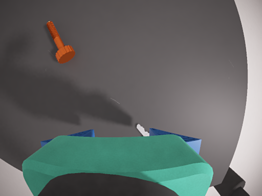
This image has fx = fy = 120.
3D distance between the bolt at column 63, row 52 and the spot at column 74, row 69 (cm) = 3.5
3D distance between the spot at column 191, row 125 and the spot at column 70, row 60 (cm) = 22.0
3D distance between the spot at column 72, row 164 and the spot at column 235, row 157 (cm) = 163.8
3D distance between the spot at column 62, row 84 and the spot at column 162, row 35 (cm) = 17.5
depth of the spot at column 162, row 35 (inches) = 6.4
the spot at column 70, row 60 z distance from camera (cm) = 16.7
